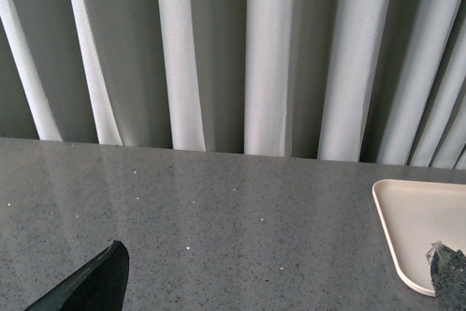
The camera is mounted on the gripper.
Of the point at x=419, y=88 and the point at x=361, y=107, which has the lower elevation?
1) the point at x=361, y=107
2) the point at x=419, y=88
1
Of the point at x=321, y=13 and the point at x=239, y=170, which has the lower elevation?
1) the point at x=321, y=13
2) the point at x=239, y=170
2
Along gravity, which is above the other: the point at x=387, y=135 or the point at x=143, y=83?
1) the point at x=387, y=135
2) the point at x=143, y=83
2
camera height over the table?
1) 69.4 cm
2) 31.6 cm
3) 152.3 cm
2
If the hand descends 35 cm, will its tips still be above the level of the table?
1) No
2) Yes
1
